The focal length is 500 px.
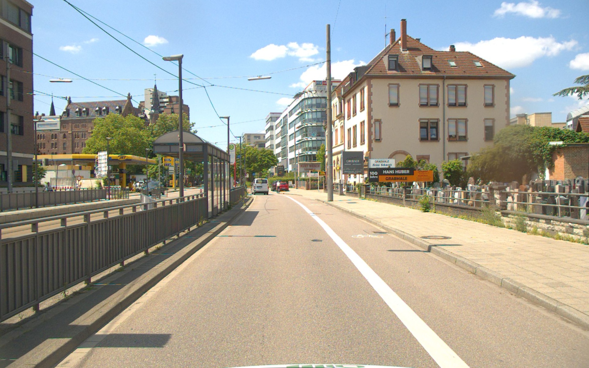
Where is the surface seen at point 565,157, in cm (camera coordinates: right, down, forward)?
(1722, -143, 3209)

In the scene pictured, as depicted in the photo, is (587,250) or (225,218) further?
(225,218)

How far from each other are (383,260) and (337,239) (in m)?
3.42

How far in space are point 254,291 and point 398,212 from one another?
15.2 m

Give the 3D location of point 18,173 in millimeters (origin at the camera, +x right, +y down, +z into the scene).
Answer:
(-25111, -622, 44245)

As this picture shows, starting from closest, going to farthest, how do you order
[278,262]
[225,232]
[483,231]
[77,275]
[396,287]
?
[77,275] → [396,287] → [278,262] → [483,231] → [225,232]

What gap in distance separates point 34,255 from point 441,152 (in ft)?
159

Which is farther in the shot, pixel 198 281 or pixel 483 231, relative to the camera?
pixel 483 231

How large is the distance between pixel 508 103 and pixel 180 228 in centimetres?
4646

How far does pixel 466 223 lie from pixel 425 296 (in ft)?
31.1

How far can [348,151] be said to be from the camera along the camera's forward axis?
49583 mm

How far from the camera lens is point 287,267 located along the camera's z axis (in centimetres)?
870

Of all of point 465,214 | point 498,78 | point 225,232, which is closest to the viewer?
point 225,232

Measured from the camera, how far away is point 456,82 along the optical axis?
50.4 meters

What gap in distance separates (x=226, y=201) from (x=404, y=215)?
8.31 meters

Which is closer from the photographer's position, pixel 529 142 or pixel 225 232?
pixel 225 232

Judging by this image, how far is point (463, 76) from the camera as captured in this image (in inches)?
1981

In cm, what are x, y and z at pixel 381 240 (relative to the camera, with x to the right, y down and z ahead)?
(213, 146, 1278)

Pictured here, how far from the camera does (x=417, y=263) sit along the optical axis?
30.4 ft

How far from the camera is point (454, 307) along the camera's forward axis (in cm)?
607

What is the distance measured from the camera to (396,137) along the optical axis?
49.8 m

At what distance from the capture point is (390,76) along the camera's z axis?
162 feet

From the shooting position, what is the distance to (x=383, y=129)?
49691 millimetres
